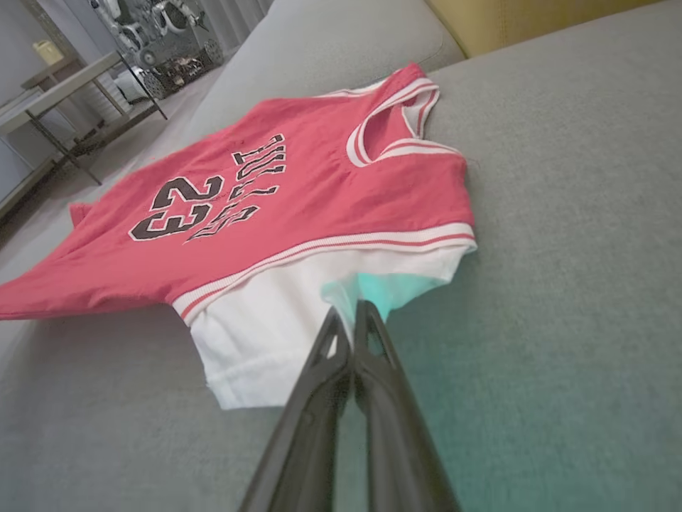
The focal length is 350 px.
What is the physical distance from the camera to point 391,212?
19.8 cm

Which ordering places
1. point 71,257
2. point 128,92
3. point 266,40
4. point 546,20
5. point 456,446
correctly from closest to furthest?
point 456,446 < point 71,257 < point 546,20 < point 266,40 < point 128,92

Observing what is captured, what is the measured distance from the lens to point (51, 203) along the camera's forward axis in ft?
7.04

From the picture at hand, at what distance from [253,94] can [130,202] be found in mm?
365

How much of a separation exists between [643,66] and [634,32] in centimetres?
7.8

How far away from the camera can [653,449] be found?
114 millimetres

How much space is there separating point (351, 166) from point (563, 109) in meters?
0.15

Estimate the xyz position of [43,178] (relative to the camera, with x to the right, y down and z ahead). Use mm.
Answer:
(-2199, -571, 2618)

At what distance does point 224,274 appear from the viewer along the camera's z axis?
0.666 feet

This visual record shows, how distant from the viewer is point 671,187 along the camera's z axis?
0.17 metres

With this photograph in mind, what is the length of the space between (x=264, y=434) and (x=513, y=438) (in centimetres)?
11.7

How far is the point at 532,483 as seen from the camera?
0.402ft

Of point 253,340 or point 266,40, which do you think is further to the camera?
point 266,40

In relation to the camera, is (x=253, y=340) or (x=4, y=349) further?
(x=4, y=349)

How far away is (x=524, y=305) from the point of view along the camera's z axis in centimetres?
16.3

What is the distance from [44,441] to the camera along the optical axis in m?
0.23

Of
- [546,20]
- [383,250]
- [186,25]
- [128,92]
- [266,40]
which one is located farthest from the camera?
[128,92]

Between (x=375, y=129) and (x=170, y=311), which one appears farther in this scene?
(x=375, y=129)

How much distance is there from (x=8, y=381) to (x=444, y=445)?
14.15 inches

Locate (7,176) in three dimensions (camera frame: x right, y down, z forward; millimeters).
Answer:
(-1969, -474, 2072)

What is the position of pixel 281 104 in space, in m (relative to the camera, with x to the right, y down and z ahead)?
(-0.064, -0.164, 0.394)

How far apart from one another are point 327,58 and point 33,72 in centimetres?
334.0

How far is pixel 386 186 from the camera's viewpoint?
8.22 inches
